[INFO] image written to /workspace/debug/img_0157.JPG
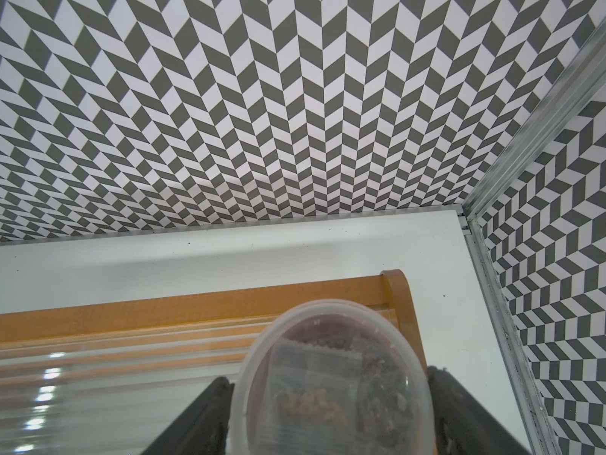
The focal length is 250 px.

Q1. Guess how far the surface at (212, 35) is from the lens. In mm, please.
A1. 257

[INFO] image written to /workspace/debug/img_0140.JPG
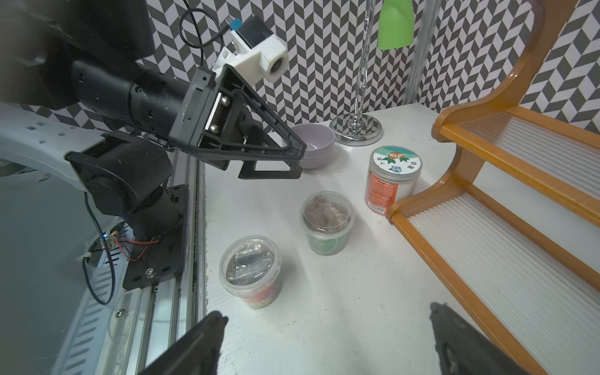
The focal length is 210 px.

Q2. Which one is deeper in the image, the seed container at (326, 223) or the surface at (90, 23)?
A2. seed container at (326, 223)

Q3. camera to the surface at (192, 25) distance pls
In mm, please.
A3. 456

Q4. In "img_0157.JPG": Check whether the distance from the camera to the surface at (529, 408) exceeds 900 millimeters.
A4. No

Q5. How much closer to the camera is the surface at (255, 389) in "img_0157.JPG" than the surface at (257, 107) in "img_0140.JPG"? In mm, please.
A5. 95

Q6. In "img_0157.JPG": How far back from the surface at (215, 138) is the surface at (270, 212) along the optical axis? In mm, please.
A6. 157

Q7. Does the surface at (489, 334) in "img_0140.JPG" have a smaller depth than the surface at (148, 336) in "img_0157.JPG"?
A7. No

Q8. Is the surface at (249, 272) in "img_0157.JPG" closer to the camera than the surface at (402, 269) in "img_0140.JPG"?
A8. No

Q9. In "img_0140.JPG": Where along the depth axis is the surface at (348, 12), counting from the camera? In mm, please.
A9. 541

